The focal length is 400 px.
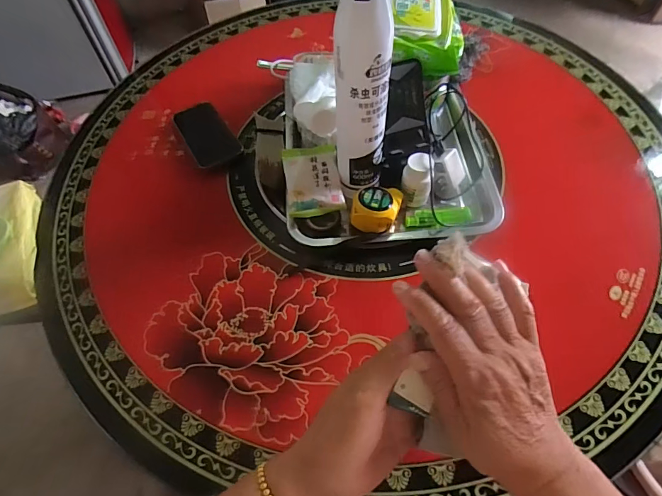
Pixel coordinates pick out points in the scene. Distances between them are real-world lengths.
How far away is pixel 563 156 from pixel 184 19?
6.415 ft

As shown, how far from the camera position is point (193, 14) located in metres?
1.938

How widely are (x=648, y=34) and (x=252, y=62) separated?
6.584 ft

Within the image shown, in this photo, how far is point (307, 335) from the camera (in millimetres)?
473

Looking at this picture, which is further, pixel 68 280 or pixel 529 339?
pixel 68 280

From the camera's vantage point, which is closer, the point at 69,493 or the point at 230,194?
the point at 230,194

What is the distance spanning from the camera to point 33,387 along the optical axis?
1.072 meters

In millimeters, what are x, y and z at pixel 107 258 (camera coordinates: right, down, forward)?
(-299, 14, 531)

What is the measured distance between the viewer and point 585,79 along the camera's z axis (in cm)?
69.4

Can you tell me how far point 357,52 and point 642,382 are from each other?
45.7 cm

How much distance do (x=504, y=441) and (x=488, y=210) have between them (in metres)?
0.342

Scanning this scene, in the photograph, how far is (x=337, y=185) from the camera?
0.531 m

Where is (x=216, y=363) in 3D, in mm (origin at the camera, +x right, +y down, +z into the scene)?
(-133, 134, 460)

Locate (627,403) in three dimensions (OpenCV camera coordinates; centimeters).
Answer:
(31.3, 16.4, 41.9)

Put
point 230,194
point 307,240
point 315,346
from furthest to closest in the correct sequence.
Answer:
point 230,194, point 307,240, point 315,346

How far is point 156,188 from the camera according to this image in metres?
0.598

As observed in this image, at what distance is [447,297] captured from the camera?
275 mm

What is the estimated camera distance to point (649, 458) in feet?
2.124

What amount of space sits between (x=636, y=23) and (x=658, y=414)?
2.241m

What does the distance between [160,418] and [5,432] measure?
2.949 ft

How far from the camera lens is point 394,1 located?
52.9cm

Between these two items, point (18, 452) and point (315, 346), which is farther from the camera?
point (18, 452)

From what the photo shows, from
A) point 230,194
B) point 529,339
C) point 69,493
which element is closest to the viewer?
point 529,339
